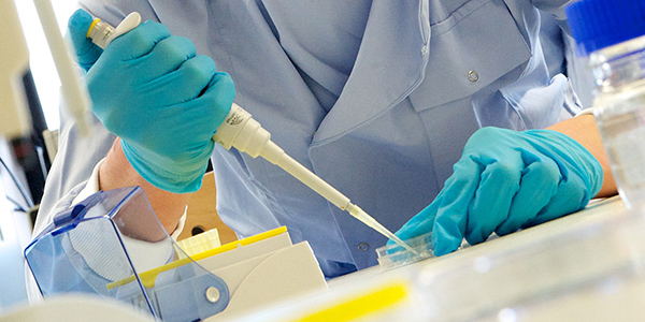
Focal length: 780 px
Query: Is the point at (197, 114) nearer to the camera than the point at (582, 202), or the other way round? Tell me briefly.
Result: The point at (582, 202) is nearer.
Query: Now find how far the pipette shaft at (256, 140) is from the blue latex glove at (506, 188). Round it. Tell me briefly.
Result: Estimated: 0.18m.
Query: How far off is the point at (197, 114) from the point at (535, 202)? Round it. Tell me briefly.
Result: ~0.25m
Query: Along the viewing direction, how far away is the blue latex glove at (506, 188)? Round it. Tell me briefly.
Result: Around 0.50m.
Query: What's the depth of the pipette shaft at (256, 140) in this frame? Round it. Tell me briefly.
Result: Around 0.56m.
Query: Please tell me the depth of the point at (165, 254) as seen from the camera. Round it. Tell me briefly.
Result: About 0.55m.
